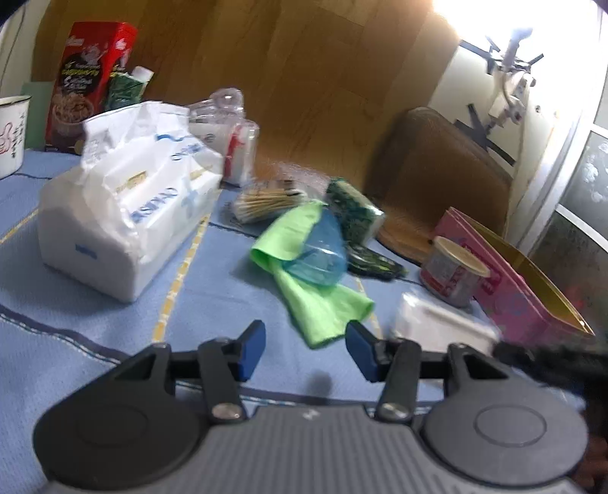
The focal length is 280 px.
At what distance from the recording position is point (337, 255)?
0.22m

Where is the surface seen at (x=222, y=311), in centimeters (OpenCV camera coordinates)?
(-5.4, 3.2, 16.6)

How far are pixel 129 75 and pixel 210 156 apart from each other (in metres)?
0.20

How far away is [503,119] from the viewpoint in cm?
42.1

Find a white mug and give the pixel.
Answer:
[11, 133]

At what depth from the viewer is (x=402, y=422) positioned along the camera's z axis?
0.06m

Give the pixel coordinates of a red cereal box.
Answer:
(87, 84)

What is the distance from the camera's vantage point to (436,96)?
421mm

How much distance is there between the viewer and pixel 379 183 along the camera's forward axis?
1.562 ft

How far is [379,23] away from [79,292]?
516 mm

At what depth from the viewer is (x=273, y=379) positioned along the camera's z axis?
13.9 centimetres

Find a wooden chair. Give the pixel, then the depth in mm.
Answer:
(437, 182), 476 mm

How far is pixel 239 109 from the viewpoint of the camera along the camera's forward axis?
356mm

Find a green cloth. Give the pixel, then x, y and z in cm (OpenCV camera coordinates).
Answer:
(303,298), at (-0.5, 2.6, 19.0)

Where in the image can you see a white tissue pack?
(125, 213)

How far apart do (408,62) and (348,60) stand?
10.9 centimetres

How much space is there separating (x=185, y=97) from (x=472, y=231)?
1.622 ft

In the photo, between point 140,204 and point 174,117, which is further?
point 174,117

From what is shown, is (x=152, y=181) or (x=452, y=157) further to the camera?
(x=452, y=157)

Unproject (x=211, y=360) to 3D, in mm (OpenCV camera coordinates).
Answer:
(-32, 33, 84)

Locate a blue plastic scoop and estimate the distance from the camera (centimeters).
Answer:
(321, 253), 21.4 centimeters

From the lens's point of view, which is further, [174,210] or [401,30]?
[401,30]

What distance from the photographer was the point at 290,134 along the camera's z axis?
42.7 cm
